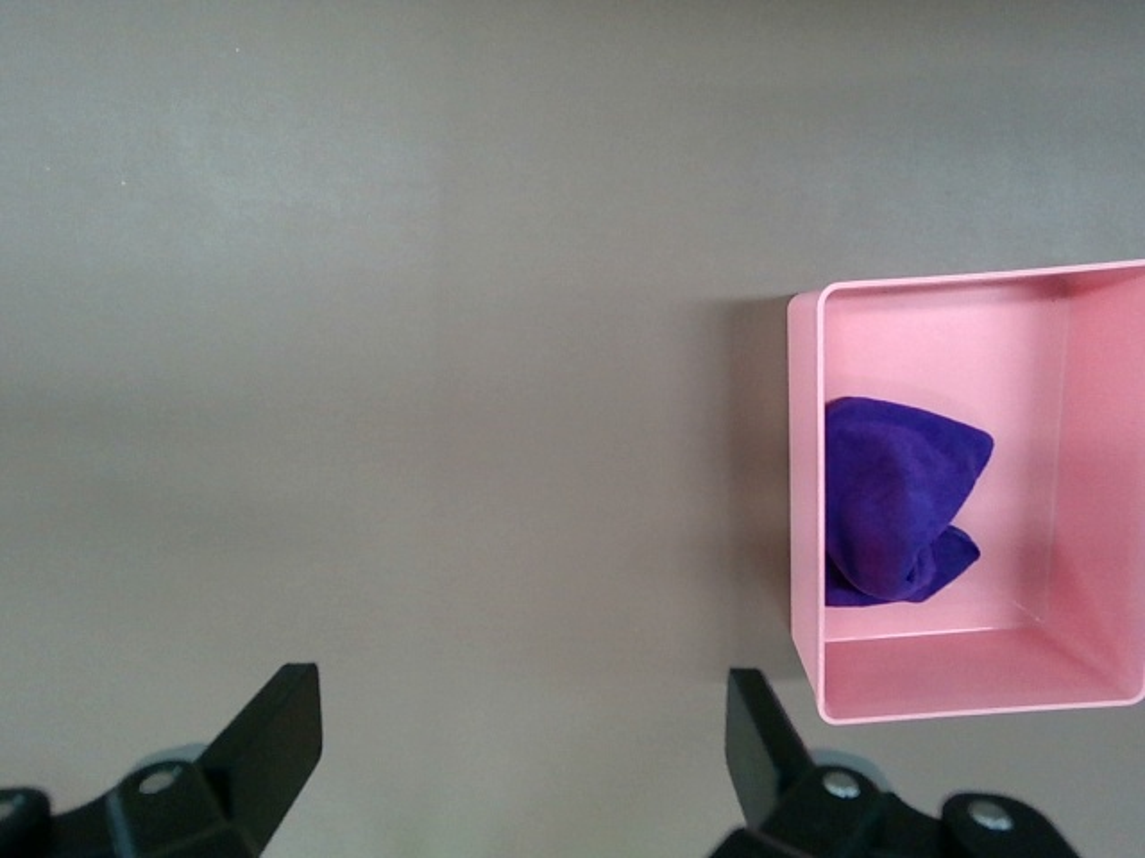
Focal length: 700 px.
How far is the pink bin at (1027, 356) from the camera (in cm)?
53.4
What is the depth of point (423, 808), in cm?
64.2
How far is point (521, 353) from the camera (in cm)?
55.2
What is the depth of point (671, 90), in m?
0.51
